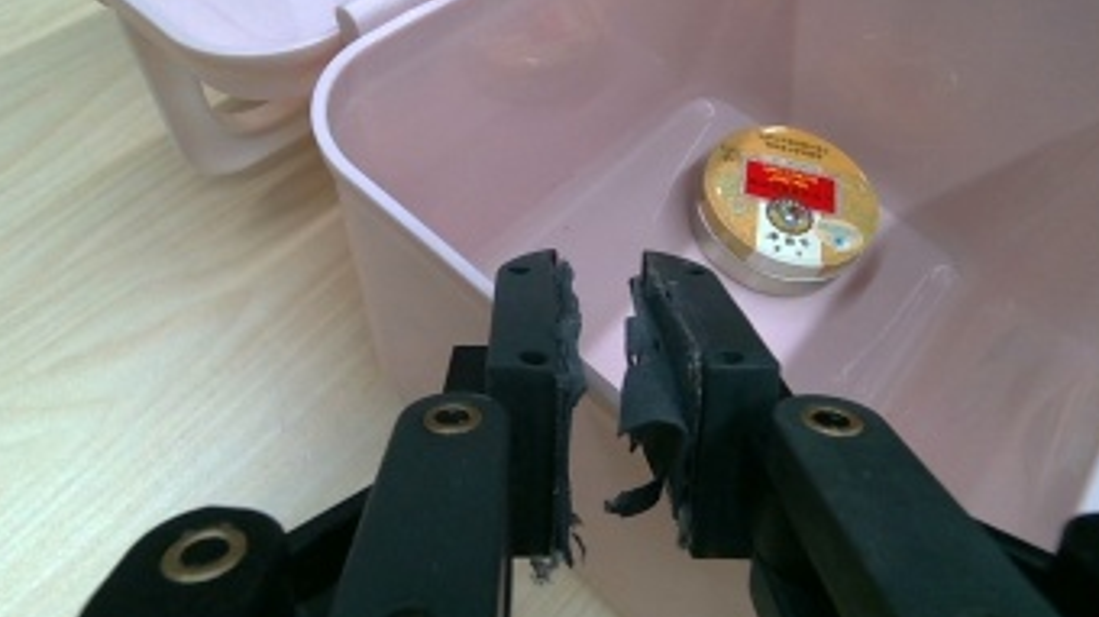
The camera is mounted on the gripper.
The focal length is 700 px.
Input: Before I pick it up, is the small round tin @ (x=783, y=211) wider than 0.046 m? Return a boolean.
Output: true
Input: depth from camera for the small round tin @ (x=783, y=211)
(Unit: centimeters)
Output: 26.9
